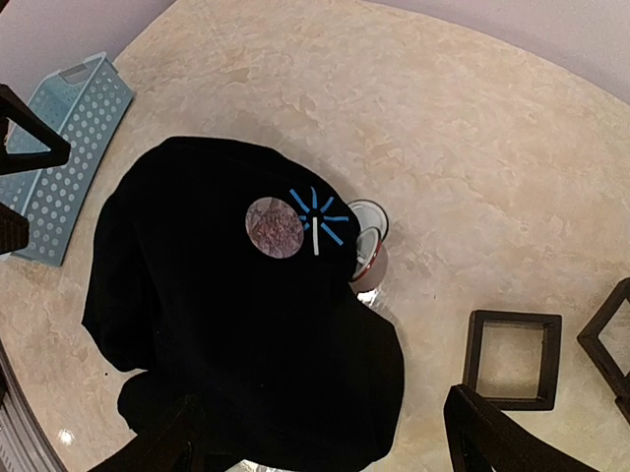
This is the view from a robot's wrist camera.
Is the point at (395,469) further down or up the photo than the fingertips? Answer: down
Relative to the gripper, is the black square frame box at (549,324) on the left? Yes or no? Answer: no
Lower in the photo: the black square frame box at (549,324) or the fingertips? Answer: the fingertips
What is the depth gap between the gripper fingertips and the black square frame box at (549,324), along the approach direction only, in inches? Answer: approximately 3.4 in
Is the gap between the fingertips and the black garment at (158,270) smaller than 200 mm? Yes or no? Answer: yes
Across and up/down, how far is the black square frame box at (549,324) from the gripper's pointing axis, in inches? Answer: right by 6.5 in, down by 2.0 in
